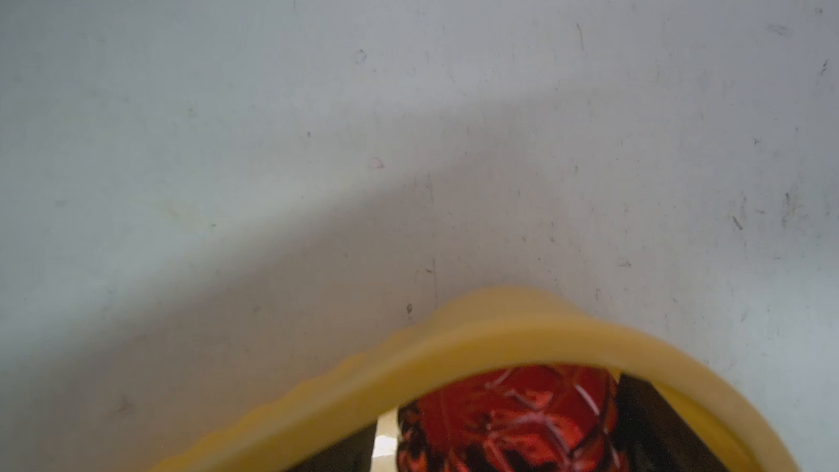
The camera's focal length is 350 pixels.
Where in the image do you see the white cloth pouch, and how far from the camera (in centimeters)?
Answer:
I can't find the white cloth pouch in this picture.
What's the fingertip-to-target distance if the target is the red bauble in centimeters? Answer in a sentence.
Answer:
Measured at the fingertips, my distance to the red bauble is 2.2cm.
